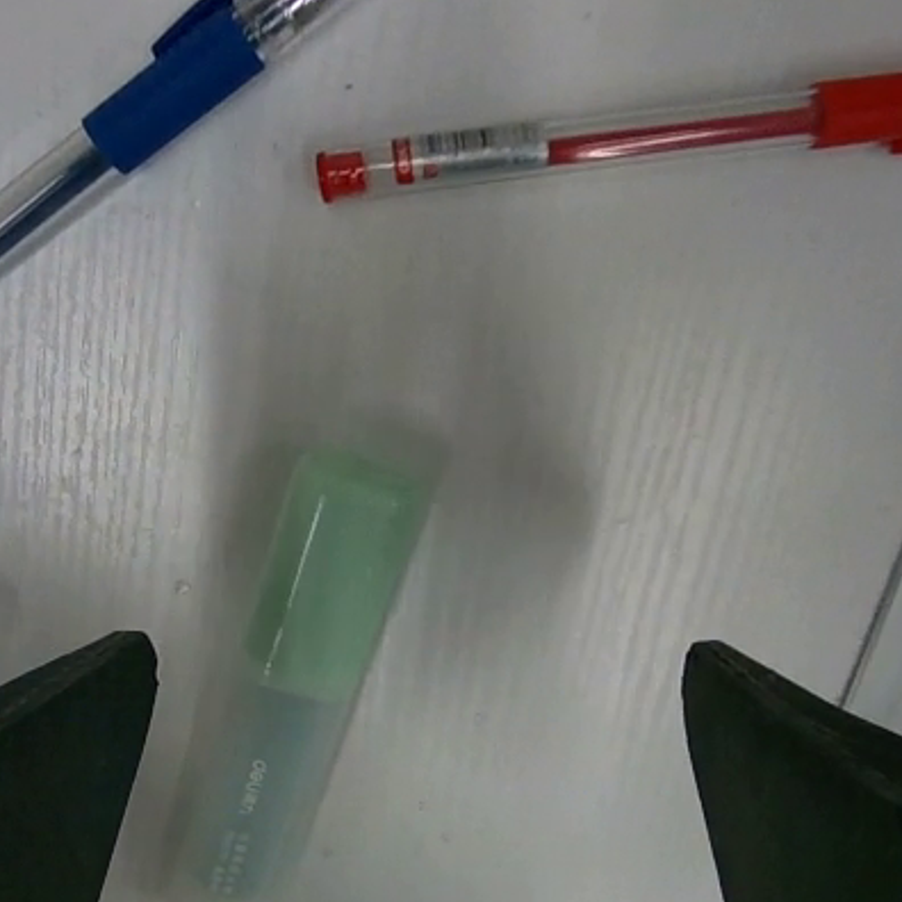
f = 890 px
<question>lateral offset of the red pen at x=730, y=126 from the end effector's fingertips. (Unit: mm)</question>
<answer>Just about 52 mm right.</answer>
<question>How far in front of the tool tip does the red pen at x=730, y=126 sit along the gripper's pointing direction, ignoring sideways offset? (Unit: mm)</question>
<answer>Close to 65 mm.</answer>
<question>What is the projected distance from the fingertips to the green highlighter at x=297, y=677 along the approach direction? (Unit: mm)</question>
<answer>12 mm ahead.</answer>
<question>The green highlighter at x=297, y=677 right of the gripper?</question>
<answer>no</answer>
